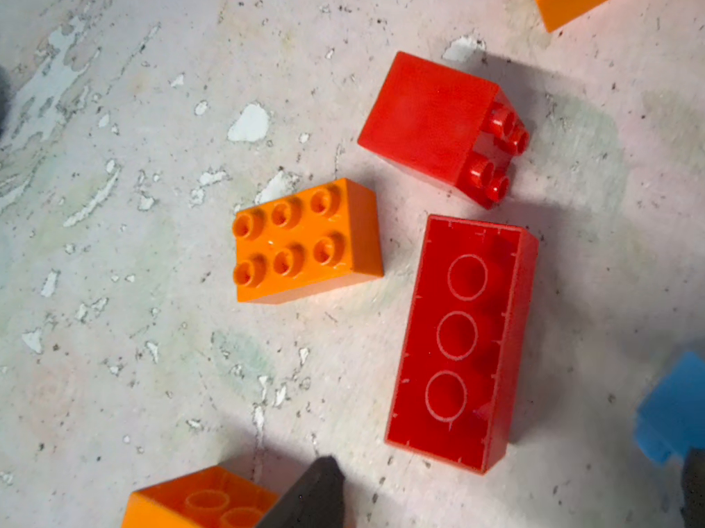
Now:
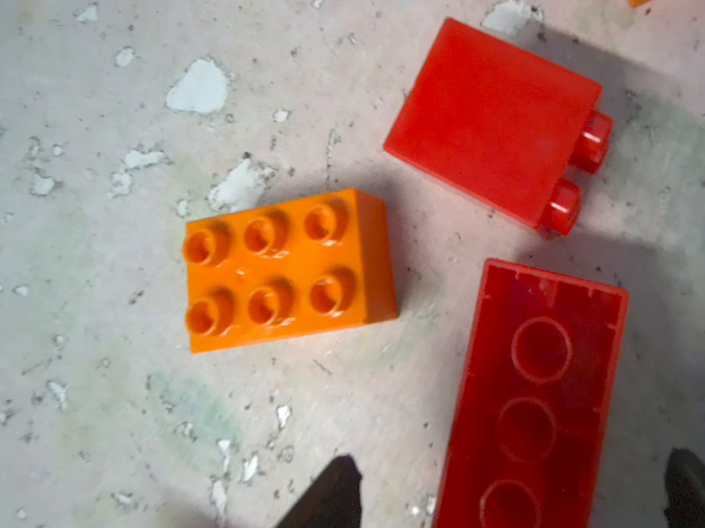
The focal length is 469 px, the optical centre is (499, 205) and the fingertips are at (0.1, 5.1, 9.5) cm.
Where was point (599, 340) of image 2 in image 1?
[506, 266]
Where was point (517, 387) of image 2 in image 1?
[451, 305]
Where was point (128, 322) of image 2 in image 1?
[200, 295]
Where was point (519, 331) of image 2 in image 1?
[452, 265]
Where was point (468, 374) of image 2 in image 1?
[416, 297]
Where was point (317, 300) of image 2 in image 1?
[318, 255]
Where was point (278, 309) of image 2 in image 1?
[293, 264]
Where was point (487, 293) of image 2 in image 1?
[429, 239]
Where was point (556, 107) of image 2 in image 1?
[470, 102]
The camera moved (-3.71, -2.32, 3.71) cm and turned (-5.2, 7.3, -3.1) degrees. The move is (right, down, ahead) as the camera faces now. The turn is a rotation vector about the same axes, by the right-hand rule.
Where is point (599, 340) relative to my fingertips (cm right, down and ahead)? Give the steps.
Match in image 1: (506, 266)
Lens distortion: small
With the camera's turn undone = (506, 266) rotated by (5.2, -7.3, 3.1) degrees = (444, 222)
Parallax in x = 444 - 599 = -155 px
Pixels from centre = 444 - 499 = -55 px
Depth = (focal length * move right - pixels from centre * move ahead) / parallax = (469 * (-3.71) - (-55) * 3.71) / (-155) = (-1739.99 - (-204.05)) / (-155) = -1535.94 / (-155) = 9.9 cm
Right of the camera ~ 2.1 cm
Down from the camera ~ 2.7 cm
Offset = (right, down, depth) - fingertips = (2.1, 2.7, 9.9) - (0.1, 5.1, 9.5) = (2.0, -2.4, 0.4) cm
Is that point where the fingertips would close? no
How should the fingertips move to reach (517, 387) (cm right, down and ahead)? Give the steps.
Match in image 1: (451, 305)
Lens distortion: small
With the camera's turn undone = (451, 305) rotated by (5.2, -7.3, 3.1) degrees = (386, 259)
Parallax in x = 386 - 517 = -131 px
Pixels from centre = 386 - 499 = -113 px
Depth = (focal length * move right - pixels from centre * move ahead) / parallax = (469 * (-3.71) - (-113) * 3.71) / (-131) = (-1739.99 - (-419.23)) / (-131) = -1320.76 / (-131) = 10.1 cm
Right of the camera ~ 0.4 cm
Down from the camera ~ 3.7 cm
Offset = (right, down, depth) - fingertips = (0.4, 3.7, 10.1) - (0.1, 5.1, 9.5) = (0.3, -1.4, 0.6) cm
Is that point where the fingertips would close? maybe
